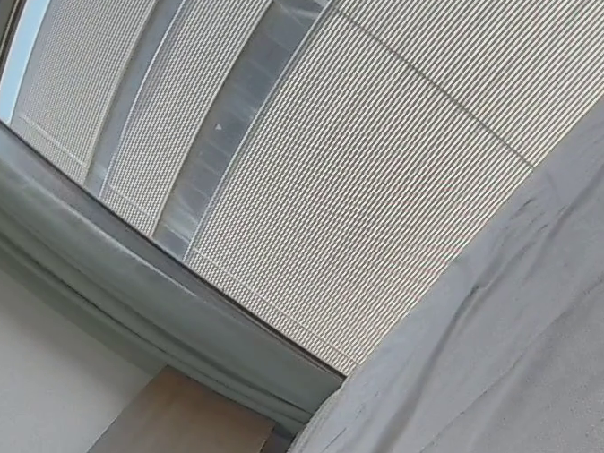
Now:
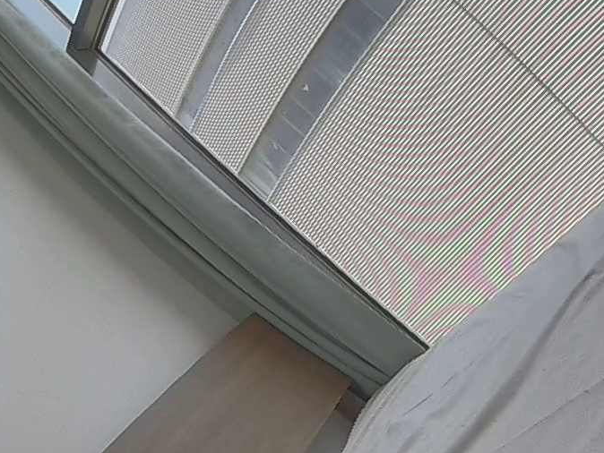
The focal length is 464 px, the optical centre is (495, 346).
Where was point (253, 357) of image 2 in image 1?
[170, 411]
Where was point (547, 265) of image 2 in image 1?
[445, 283]
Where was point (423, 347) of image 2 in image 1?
[342, 380]
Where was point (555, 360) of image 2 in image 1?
[441, 382]
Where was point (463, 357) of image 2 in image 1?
[373, 387]
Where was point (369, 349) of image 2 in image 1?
[290, 390]
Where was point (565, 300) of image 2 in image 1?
[455, 318]
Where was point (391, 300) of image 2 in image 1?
[303, 336]
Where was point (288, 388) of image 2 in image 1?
[209, 439]
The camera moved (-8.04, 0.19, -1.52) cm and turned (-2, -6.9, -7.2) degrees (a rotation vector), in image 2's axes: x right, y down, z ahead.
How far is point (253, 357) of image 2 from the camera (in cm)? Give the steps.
In image 1: (170, 411)
Lens distortion: too large to triangulate
Depth ≈ 127.9 cm
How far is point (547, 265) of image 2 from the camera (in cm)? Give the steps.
In image 1: (445, 283)
Lens distortion: small
Corrected for the turn = (445, 283) rotated by (2, 6.9, 7.2) degrees = (510, 264)
Disparity in x = 510 − 547 = -37 px
Pixels from centre = 510 − 495 = 15 px
Depth = (focal length × move right − pixels from centre × move ahead) ÷ disparity = (464 × (-8.04) − 15 × (-1.52)) ÷ (-37) = (-3730.56 − (-22.8)) ÷ (-37) = -3707.76 ÷ (-37) = 100.2 cm
